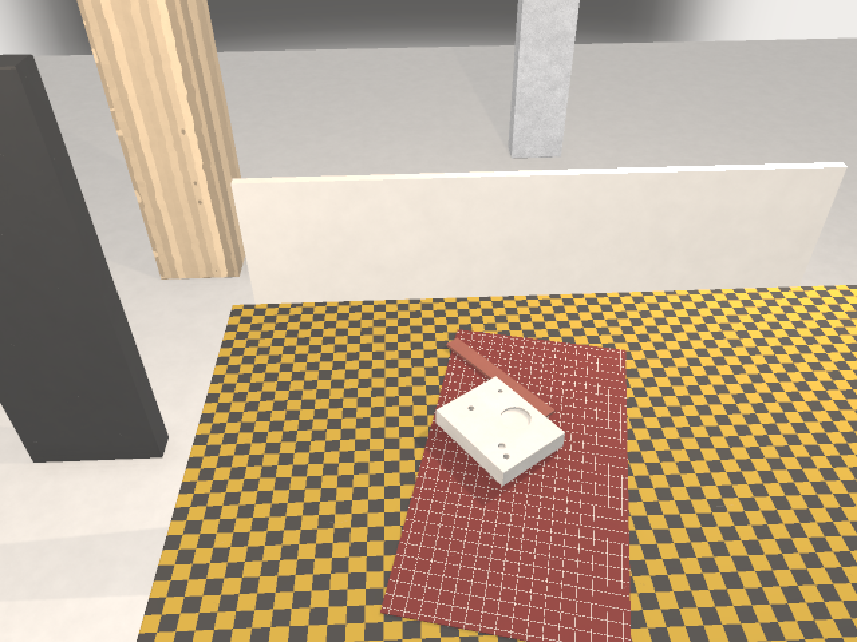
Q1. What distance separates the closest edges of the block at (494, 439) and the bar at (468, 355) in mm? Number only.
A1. 9

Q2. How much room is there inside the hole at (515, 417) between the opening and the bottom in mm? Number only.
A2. 4

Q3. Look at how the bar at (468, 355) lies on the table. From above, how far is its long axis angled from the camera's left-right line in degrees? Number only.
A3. 50

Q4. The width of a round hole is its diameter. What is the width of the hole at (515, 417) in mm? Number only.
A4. 42

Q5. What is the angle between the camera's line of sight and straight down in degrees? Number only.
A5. 51

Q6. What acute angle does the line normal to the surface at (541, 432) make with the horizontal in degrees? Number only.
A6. 90

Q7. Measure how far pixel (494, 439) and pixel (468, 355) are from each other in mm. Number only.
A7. 198

